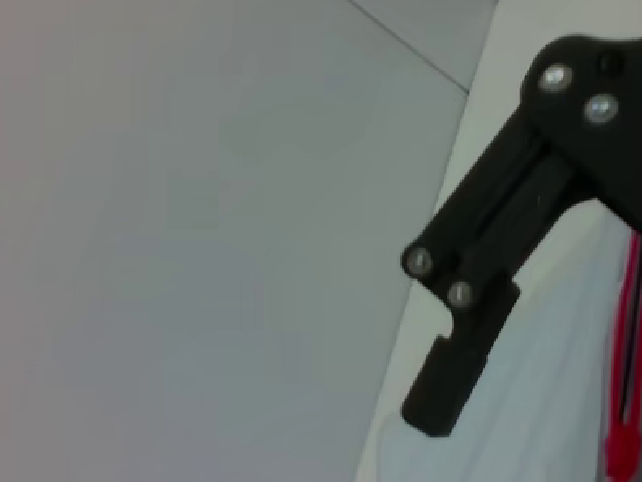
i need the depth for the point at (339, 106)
71.3 cm
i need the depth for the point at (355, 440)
58.9 cm
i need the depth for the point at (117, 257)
55.2 cm
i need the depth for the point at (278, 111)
67.6 cm
